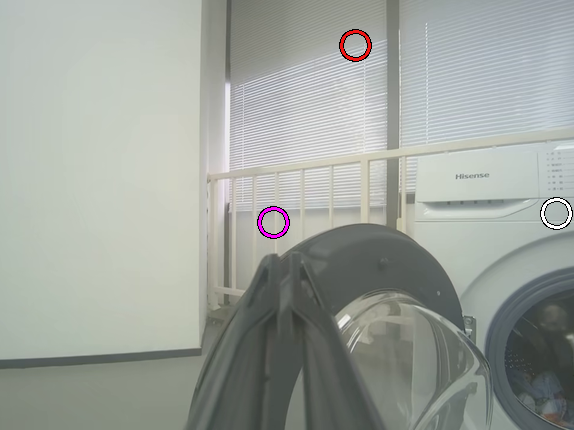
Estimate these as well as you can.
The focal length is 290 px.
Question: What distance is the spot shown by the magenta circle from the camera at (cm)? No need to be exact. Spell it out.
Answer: one hundred fifty-seven centimetres

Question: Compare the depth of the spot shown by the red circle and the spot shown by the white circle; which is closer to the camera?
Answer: the spot shown by the white circle

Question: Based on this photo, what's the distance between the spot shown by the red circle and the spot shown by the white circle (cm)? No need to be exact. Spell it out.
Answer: one hundred thirty-nine centimetres

